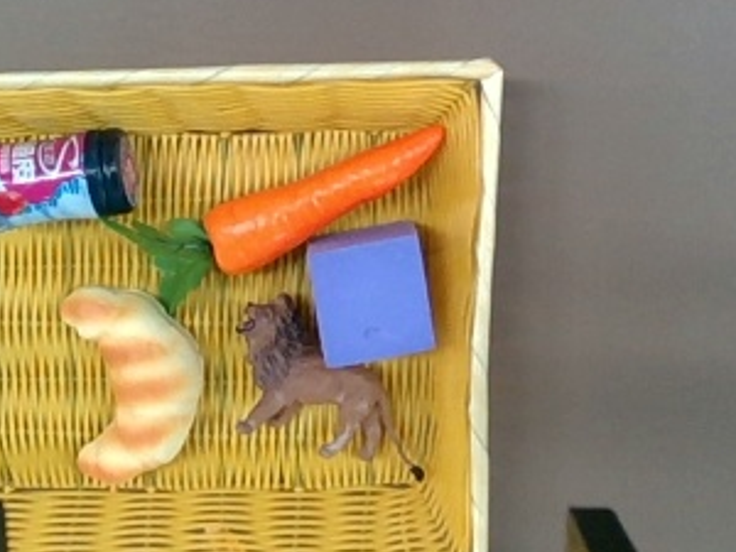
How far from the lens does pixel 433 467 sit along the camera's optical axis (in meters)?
0.554

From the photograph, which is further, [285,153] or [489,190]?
[285,153]

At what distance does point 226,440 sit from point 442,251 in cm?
17.6

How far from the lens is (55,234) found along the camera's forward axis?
1.793 feet

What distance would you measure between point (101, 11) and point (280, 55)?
0.342 ft

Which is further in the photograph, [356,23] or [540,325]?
[540,325]

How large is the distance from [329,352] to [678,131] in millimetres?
233

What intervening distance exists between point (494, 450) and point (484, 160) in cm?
19.1

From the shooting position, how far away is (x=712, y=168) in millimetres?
538

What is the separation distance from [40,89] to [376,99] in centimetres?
16.7

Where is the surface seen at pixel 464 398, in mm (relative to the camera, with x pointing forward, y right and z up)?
(495, 49, -62)

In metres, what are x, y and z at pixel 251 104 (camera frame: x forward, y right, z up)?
(0.484, -0.060, 0.089)

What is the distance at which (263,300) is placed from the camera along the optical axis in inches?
21.93

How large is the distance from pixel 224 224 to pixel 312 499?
0.179m

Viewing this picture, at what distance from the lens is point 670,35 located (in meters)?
0.522

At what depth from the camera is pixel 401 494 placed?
575mm

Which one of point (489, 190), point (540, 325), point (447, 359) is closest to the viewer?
point (489, 190)

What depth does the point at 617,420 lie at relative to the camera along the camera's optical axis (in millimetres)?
571

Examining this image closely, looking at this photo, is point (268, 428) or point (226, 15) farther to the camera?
point (268, 428)

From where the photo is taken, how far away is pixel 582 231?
1.794ft

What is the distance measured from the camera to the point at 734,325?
558mm

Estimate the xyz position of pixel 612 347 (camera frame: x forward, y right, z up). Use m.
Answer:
(0.561, 0.142, -0.040)

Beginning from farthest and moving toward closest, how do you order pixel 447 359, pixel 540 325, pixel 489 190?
pixel 540 325
pixel 447 359
pixel 489 190
